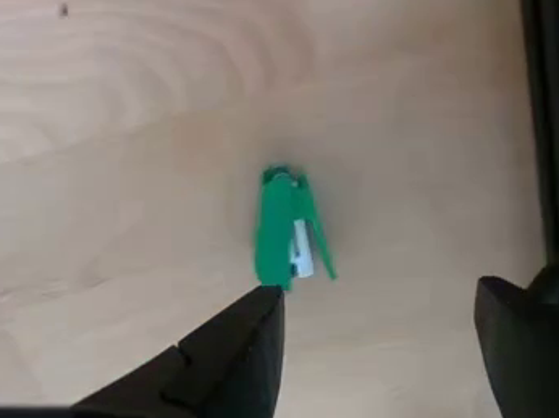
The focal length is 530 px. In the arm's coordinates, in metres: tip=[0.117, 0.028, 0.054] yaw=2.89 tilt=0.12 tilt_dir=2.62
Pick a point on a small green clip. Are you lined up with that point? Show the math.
Small green clip: pixel (291, 226)
Spot straight below the gripper: (339, 192)
Gap right in the picture ≈ -0.015 m
Gap up in the picture ≈ -0.008 m
Picture right, in the arm's axes = (cos(yaw), sin(yaw)) = (cos(2.89), sin(2.89)) = (-0.969, 0.249)
Picture up, in the arm's axes = (-sin(yaw), cos(yaw)) = (-0.249, -0.969)
Move = gap right × picture right + gap up × picture up = -0.015 × (-0.969, 0.249) + (-0.008) × (-0.249, -0.969) = (0.017, 0.004) m
Goal = tip + move = (0.117, 0.028) + (0.017, 0.004) = (0.134, 0.032) m
Length of the move = √(0.017² + 0.004²) = 0.017 m
Lined up (within 0.02 m)? 0.017 < 0.02, so yes
